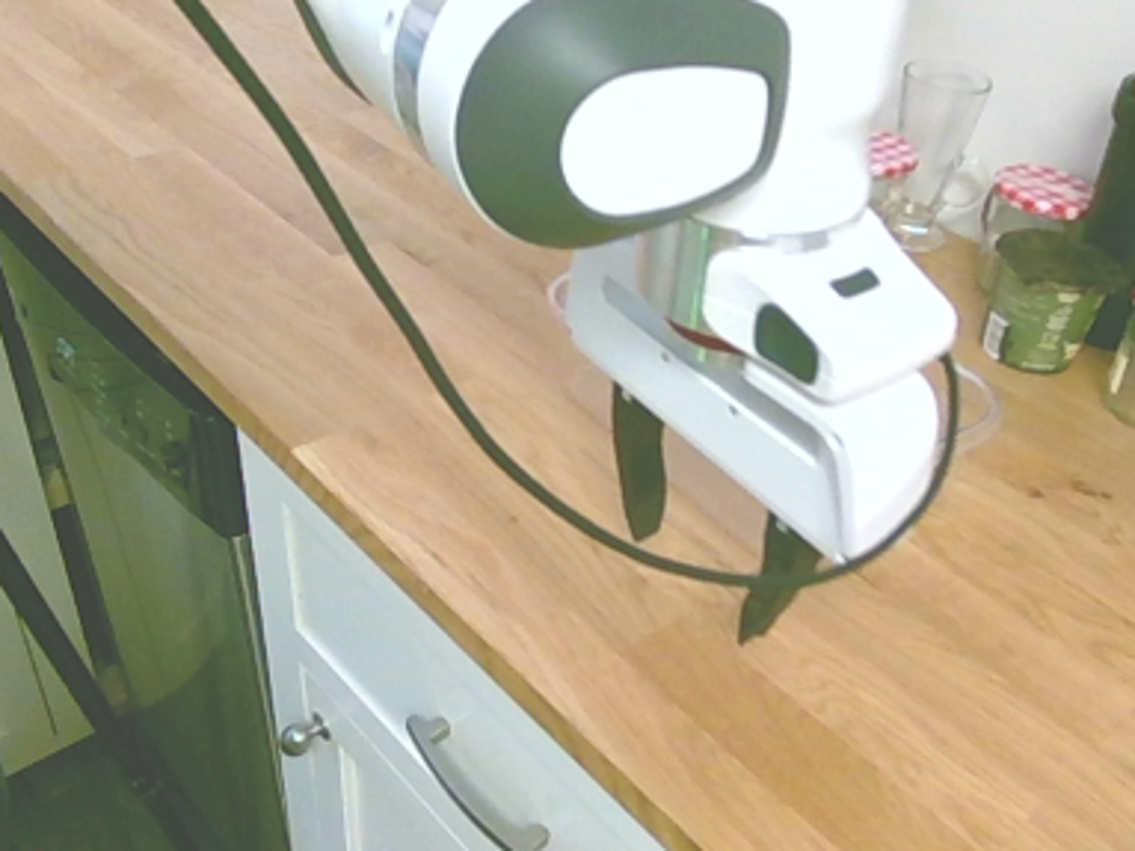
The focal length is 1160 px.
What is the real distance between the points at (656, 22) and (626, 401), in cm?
25.5
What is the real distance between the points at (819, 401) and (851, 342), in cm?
2.8
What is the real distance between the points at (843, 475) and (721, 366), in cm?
8.0
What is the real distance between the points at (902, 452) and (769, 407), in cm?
5.8
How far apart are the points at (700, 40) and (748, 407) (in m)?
0.177
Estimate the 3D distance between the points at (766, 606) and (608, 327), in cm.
15.1
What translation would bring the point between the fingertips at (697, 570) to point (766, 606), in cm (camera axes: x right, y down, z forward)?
2.9, 1.2, -4.5
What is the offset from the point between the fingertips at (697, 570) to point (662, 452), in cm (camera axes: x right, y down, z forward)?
-1.8, -6.0, -0.5
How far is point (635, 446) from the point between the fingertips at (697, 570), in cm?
7.2
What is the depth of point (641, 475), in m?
0.585
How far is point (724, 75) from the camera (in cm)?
34.6
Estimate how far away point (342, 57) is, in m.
0.419
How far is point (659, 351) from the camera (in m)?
0.518
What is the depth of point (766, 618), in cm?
55.7
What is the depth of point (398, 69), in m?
0.378
